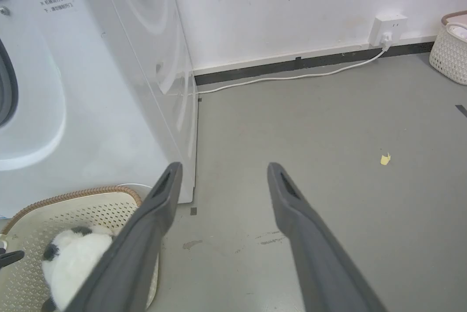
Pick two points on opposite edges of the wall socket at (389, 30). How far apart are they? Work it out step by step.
Real size ≈ 11.1 cm
Opposite edges: (371, 30), (404, 30)
Apparent size = 404 - 371 = 33 px
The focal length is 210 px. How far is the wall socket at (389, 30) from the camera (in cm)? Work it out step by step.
Distance = focal length * real size / apparent size = 210 * 11.1 / 33 = 70.6 cm
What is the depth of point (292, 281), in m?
0.412
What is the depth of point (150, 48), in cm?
35.7
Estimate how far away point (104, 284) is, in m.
0.054
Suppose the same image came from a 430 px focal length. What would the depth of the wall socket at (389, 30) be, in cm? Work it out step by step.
Distance = focal length * real size / apparent size = 430 * 11.1 / 33 = 144.6 cm
